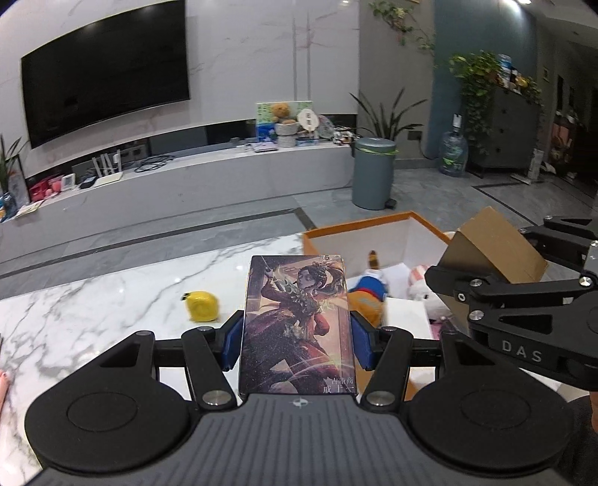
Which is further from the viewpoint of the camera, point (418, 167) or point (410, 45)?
point (418, 167)

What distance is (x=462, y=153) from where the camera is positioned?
212.6cm

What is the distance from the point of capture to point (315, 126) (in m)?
1.794

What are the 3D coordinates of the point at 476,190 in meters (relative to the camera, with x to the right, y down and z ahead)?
(1.508, -0.509, 2.014)

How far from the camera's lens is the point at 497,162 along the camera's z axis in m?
2.242

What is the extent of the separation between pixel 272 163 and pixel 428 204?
1069 mm

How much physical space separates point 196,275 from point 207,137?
1519 millimetres

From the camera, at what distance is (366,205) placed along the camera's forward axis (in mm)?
1664

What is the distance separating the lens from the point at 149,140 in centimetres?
158.1

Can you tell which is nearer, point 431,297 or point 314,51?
point 431,297

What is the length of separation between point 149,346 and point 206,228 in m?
1.499

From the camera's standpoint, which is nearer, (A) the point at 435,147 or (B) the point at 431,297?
(B) the point at 431,297

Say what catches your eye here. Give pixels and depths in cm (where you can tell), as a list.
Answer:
- desk (93,310): 43.0 cm
- orange bin (374,224): 46.4 cm
- plush toys (422,289)

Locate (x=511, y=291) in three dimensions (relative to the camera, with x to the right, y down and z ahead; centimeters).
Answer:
(9.4, 1.8, 9.7)

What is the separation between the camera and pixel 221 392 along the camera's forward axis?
0.209 ft

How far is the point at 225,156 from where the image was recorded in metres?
1.628

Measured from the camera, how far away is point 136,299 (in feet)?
1.528

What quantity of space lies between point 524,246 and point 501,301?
0.165ft
